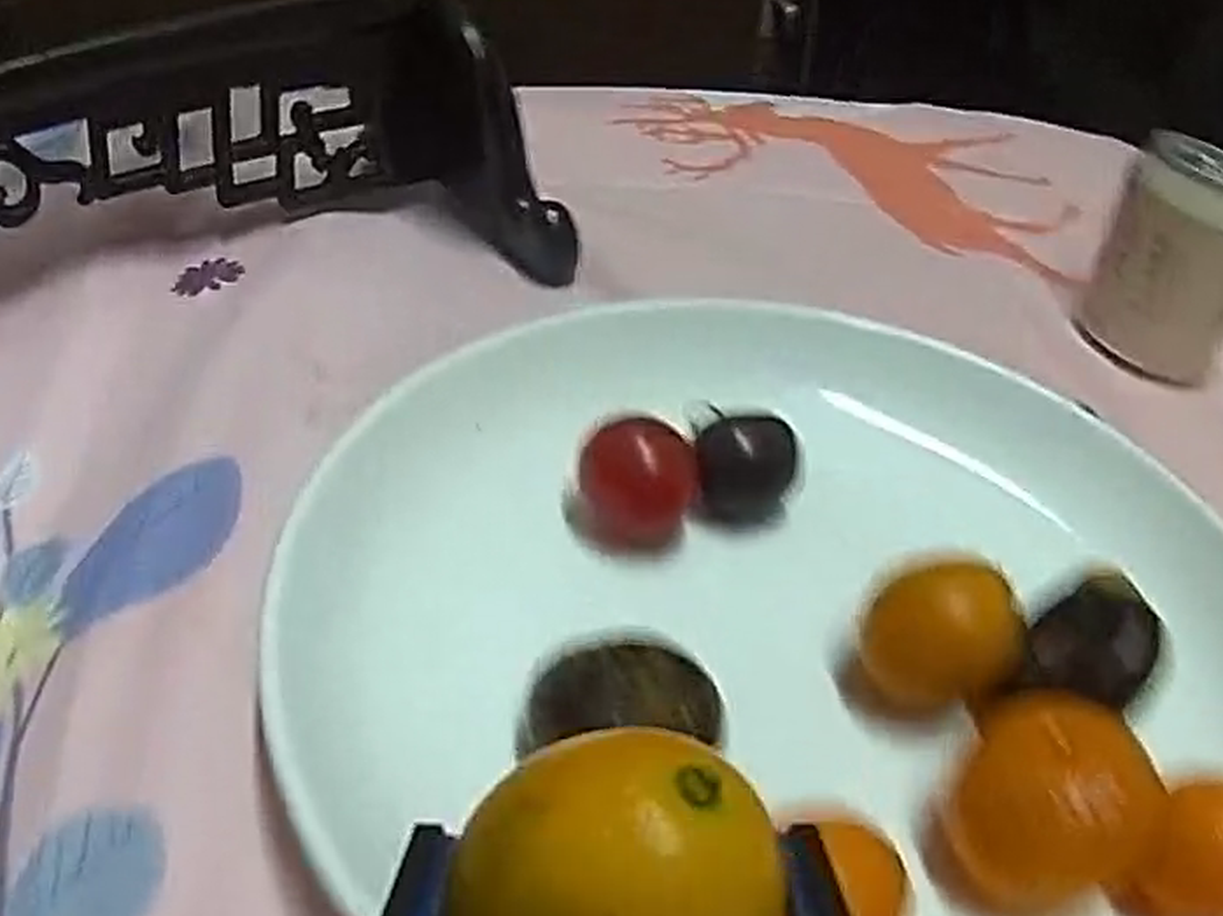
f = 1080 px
(1) If the camera image is displayed rotated a half-turn, which side, right or left, would the small yellow fruit at column 614, row 901 be on relative to the orange at column 1052, row 806?
a: right
b: left
Solution: a: right
(2) If y counts upward from the bottom of the image, does max(y of the orange at column 1052, row 806, y of the red tomato at column 633, row 466) equal the y of the orange at column 1052, row 806?
a: yes
b: no
Solution: b: no
(3) Asked which side of the orange at column 1052, row 806 the dark fruit at column 750, row 458 is on, which answer would be a lie, right or left?
a: right
b: left
Solution: a: right
(4) Imagine walking toward the camera from a point far beyond both objects along its line of sight. Which would you reach first, the small yellow fruit at column 614, row 901 or the red tomato at column 633, row 466?
a: the red tomato
b: the small yellow fruit
Solution: a: the red tomato
